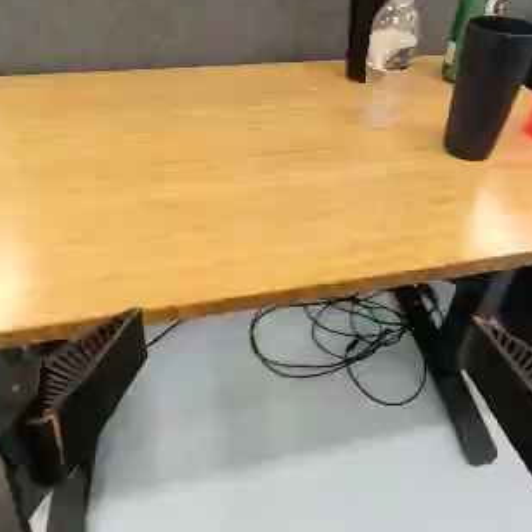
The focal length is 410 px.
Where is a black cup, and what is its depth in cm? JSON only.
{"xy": [499, 42], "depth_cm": 45.7}
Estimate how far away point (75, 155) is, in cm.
55.2
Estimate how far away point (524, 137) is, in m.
0.610
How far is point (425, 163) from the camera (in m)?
0.547
